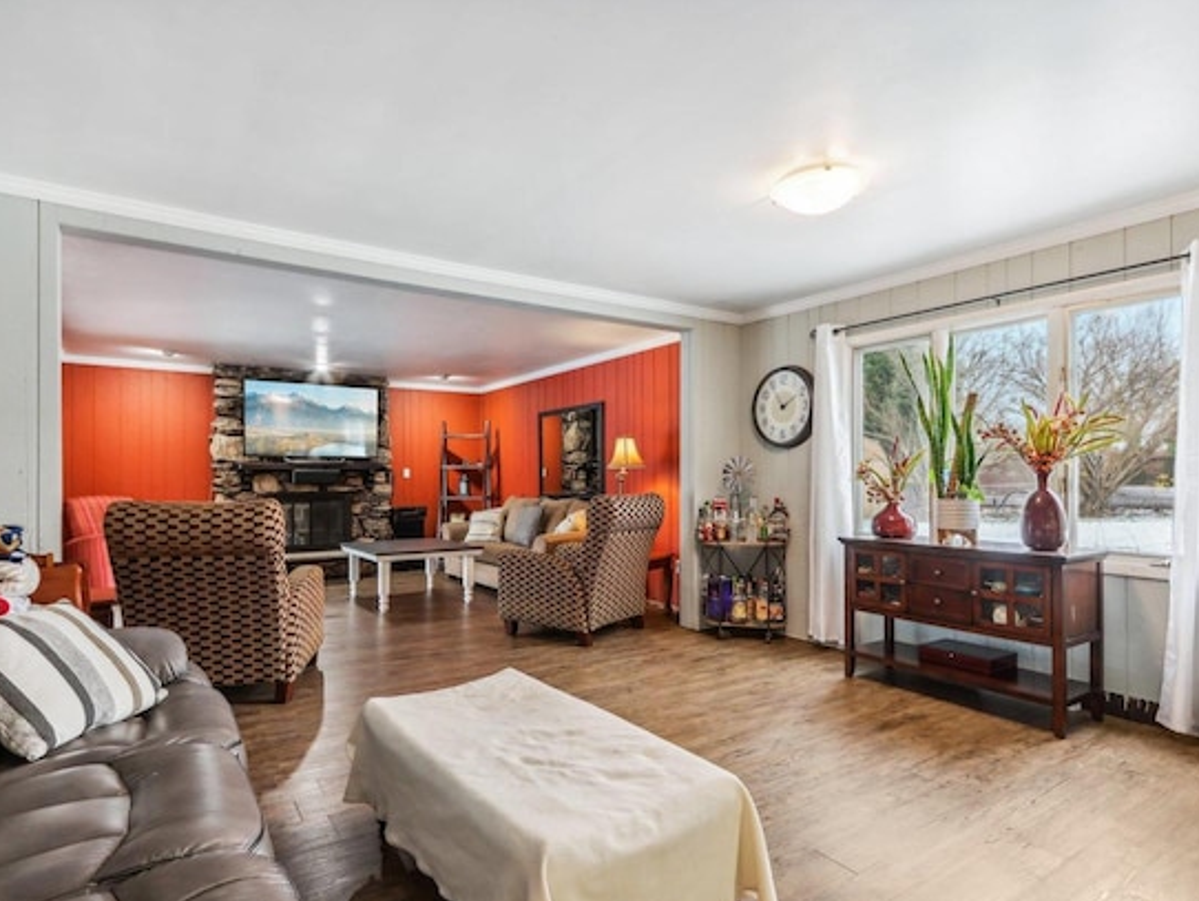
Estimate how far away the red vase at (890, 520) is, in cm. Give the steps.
Endpoints: (871, 525), (913, 525)
Actual span ≈ 23.5 cm
Apparent span = 913 − 871 = 42 px
Focal length ≈ 710 px
Depth = focal length × actual span / apparent span = 710 × 23.5 / 42 = 397.3 cm
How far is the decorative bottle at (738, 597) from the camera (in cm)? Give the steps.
Endpoints: (739, 578), (738, 623)
Actual span ≈ 32.3 cm
Apparent span = √((739 − 738)² + (623 − 578)²) = 45 px
Depth = focal length × actual span / apparent span = 710 × 32.3 / 45 = 509.6 cm
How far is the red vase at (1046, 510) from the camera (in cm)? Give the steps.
Endpoints: (1043, 470), (1043, 552)
Actual span ≈ 38.0 cm
Apparent span = 552 − 470 = 82 px
Depth = focal length × actual span / apparent span = 710 × 38.0 / 82 = 329.0 cm
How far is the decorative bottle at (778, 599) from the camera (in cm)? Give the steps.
Endpoints: (777, 568), (776, 623)
Actual span ≈ 39.0 cm
Apparent span = √((777 − 776)² + (623 − 568)²) = 55 px
Depth = focal length × actual span / apparent span = 710 × 39.0 / 55 = 503.5 cm
